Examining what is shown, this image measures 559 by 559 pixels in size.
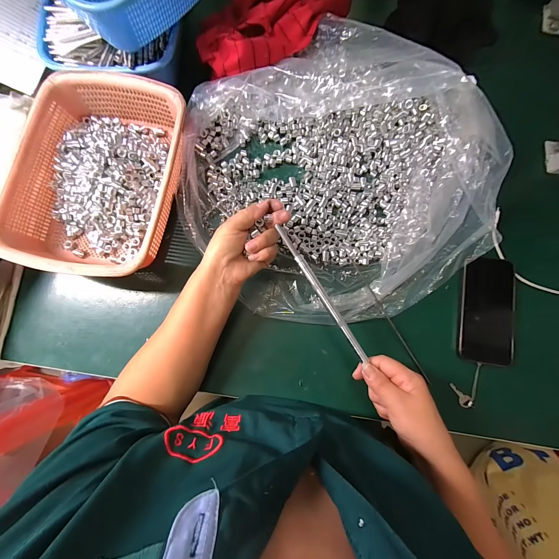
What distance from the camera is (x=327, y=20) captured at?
398mm

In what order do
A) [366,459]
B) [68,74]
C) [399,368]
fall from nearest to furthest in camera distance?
[366,459]
[399,368]
[68,74]

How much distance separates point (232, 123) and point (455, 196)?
0.371 m

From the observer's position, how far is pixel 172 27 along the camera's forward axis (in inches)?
15.62

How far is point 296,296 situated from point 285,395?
0.145 meters

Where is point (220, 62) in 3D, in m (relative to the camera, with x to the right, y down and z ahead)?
(-0.089, -0.329, 0.394)

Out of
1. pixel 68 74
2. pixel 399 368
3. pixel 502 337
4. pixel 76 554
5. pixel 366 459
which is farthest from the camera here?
pixel 502 337

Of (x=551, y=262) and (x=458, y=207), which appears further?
(x=551, y=262)

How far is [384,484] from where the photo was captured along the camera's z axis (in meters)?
0.216

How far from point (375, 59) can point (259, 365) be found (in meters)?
0.477

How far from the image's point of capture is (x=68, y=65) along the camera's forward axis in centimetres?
38.9

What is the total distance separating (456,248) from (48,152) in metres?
0.629

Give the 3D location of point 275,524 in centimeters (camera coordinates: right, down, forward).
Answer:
(-0.3, 15.6, 16.6)

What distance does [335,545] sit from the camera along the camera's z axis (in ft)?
0.542

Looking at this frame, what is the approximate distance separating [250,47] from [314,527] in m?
0.549

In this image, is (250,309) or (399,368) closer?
(399,368)

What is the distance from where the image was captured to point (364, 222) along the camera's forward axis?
0.416 metres

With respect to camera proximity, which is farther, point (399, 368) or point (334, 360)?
point (334, 360)

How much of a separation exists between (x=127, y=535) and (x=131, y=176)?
1.343ft

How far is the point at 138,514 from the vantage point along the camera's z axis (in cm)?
15.7

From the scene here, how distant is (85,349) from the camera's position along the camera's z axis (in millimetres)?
383

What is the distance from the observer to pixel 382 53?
36.4cm

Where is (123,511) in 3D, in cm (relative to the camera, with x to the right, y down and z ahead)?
(-9.3, 13.9, 15.5)
